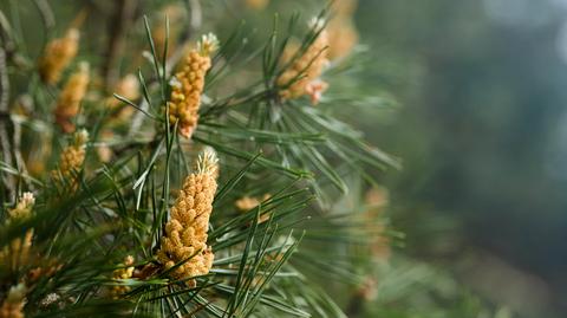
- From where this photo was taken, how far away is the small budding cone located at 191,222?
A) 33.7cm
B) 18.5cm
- A
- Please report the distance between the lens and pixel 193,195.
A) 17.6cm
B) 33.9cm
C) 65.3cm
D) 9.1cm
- B
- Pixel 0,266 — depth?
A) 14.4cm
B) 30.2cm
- B
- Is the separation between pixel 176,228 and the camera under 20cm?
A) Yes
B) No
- B
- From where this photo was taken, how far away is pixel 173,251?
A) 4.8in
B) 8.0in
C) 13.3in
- C
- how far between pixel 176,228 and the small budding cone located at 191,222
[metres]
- 0.005m.
